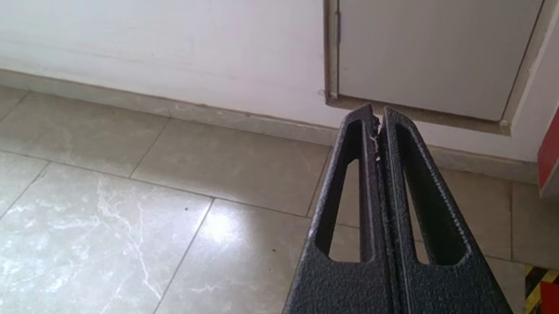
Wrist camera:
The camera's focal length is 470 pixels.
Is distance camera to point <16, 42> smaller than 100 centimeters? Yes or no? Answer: No
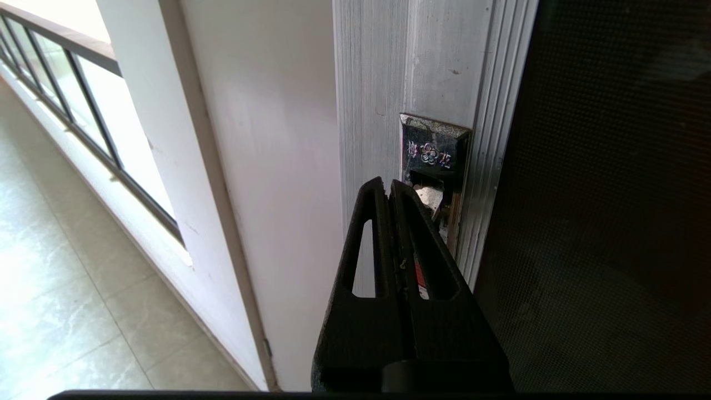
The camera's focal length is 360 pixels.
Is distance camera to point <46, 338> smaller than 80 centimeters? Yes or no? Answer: No
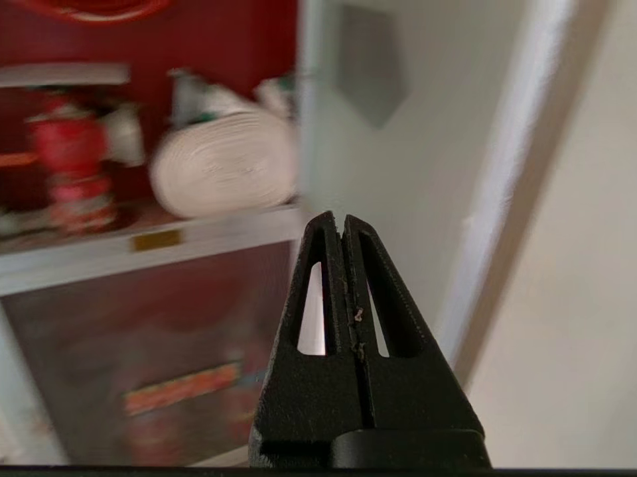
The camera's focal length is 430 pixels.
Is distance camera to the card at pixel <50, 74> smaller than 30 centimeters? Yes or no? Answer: No
